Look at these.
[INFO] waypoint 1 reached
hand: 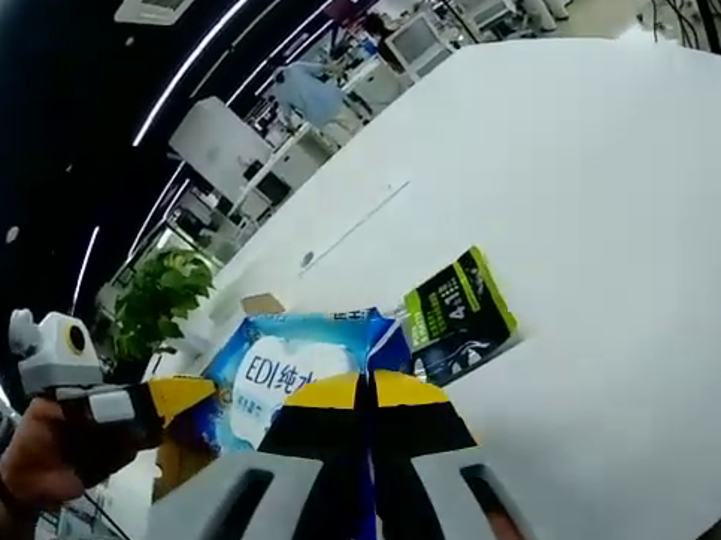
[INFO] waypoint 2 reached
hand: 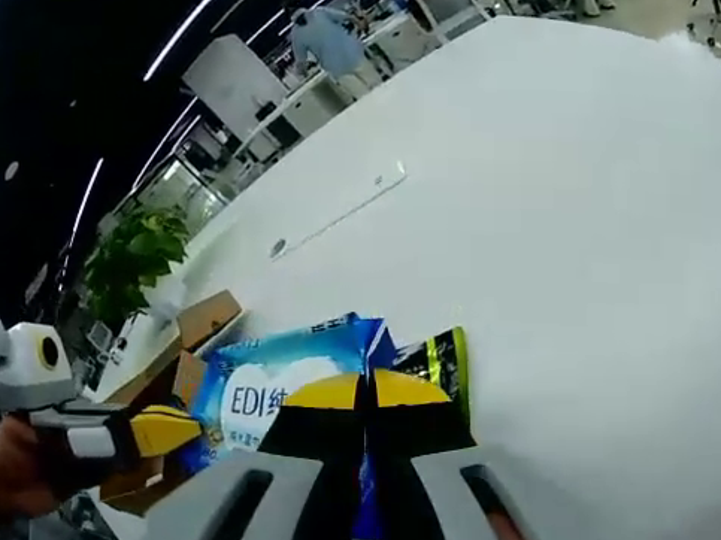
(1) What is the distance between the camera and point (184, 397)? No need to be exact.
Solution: Approximately 256 millimetres.
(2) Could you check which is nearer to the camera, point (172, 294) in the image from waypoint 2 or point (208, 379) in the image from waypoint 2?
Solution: Point (208, 379) in the image from waypoint 2.
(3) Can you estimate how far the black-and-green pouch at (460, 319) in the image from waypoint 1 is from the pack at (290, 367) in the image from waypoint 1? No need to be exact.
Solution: Approximately 162 millimetres.
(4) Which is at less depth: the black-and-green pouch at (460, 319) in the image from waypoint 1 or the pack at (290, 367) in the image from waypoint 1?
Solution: The pack.
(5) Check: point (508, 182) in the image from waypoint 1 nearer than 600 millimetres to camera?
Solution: Yes.
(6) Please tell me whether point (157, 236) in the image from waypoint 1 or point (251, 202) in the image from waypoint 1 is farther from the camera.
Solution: Point (157, 236) in the image from waypoint 1.
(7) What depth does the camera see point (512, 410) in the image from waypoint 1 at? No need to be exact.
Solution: Approximately 184 millimetres.
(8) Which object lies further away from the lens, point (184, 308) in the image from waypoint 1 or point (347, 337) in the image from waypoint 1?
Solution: Point (184, 308) in the image from waypoint 1.
